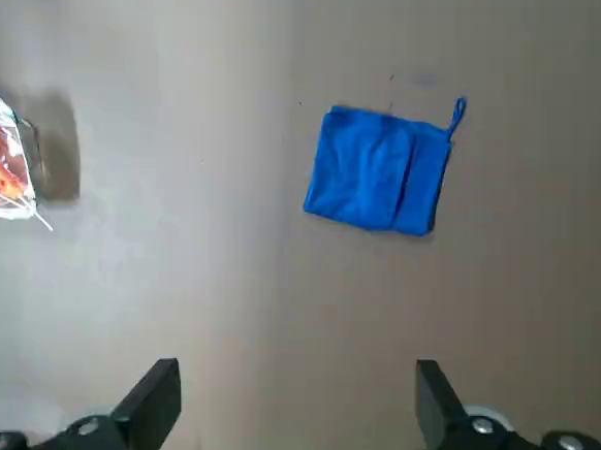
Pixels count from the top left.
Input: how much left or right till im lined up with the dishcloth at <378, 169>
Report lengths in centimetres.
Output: 8.1 cm to the right.
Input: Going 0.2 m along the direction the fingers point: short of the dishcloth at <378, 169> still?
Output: Yes.
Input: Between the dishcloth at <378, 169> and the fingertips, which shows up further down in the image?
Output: The fingertips.
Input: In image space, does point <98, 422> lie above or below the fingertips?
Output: Below.
